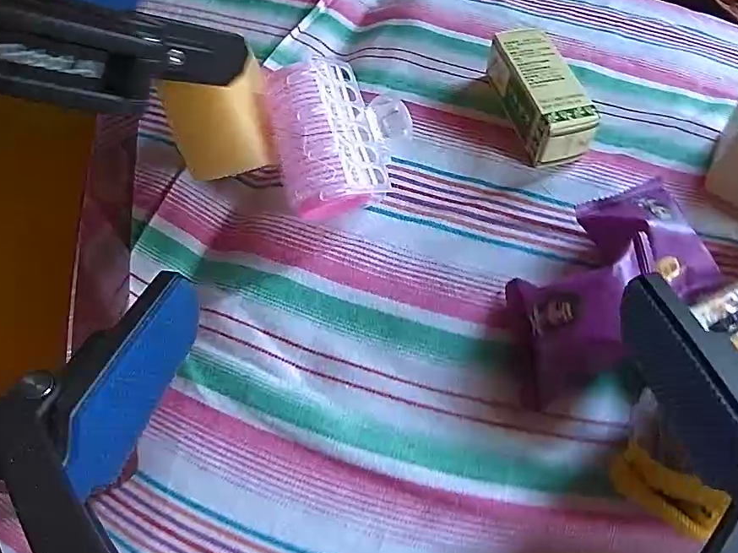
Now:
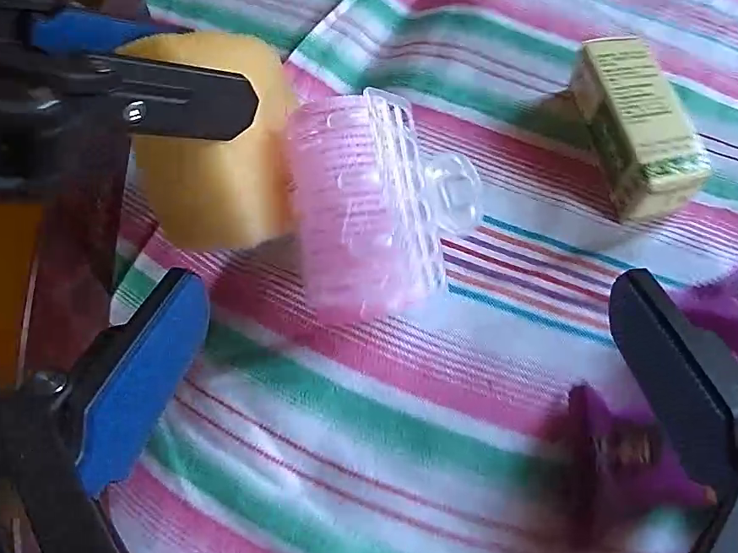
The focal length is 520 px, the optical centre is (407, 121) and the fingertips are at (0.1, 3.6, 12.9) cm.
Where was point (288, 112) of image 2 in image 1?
[265, 81]
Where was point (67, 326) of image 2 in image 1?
[93, 283]
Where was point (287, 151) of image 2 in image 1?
[267, 106]
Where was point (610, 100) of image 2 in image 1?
[517, 73]
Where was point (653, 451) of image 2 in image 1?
[574, 309]
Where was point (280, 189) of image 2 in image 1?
[265, 132]
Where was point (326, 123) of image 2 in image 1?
[287, 82]
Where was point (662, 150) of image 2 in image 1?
[558, 104]
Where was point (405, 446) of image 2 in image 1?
[381, 336]
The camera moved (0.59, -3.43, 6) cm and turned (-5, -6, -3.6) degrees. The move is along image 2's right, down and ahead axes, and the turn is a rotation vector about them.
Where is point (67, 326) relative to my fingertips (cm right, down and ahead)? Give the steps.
In image 1: (93, 283)
Lens distortion: too large to triangulate
Depth ≈ 13.4 cm
Right of the camera ≈ -11.2 cm
Down from the camera ≈ 6.7 cm
Offset = (right, down, depth) - fingertips = (-11.2, 6.7, 13.4) - (0.1, 3.6, 12.9) = (-11.3, 3.1, 0.5) cm
Would closing now pinch that exact spot? no
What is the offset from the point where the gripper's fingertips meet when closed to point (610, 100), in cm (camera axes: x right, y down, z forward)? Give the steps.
In image 1: (517, 73)
Lens distortion: small
Corrected for the turn = (517, 73) rotated by (5, 6, 3.6) degrees = (581, 34)
Disparity in y = 34 - 100 = -66 px
Pixels from centre = 34 - 121 = -87 px
Depth = (focal length · move down - pixels from centre · move ahead) / disparity = (520 · (-3.43) - (-87) · 6) / (-66) = (-1783.6 - (-522)) / (-66) = -1261.6 / (-66) = 19.1 cm
Right of the camera ≈ 7.9 cm
Down from the camera ≈ -0.8 cm
Offset = (right, down, depth) - fingertips = (7.9, -0.8, 19.1) - (0.1, 3.6, 12.9) = (7.8, -4.4, 6.2) cm
Would closing now pinch that exact spot? no
